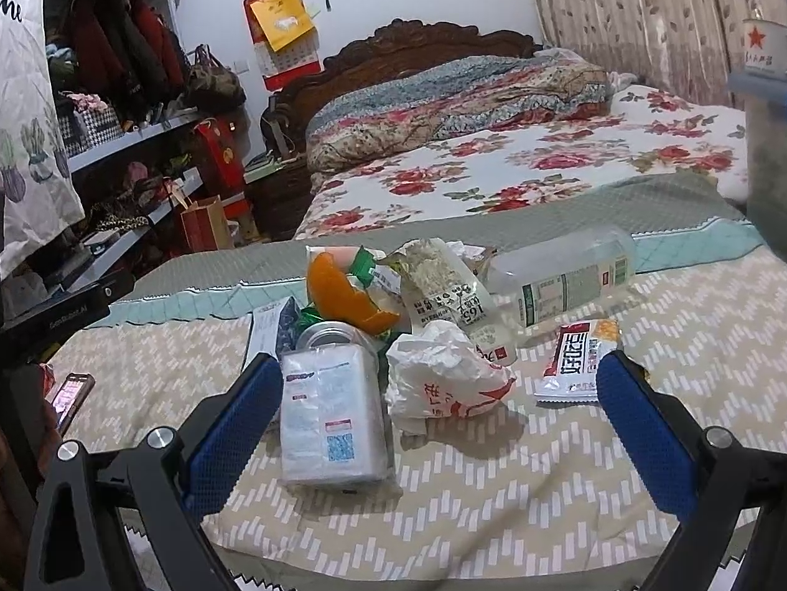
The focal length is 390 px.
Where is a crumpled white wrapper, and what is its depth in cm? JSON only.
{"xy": [446, 377], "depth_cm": 21.6}
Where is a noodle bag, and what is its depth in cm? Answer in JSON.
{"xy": [443, 281], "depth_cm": 30.4}
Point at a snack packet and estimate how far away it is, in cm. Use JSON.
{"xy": [577, 362], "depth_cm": 25.9}
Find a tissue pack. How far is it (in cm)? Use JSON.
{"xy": [331, 411], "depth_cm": 21.8}
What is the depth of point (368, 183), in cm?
115.5
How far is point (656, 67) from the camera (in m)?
1.344
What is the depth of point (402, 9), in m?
2.031
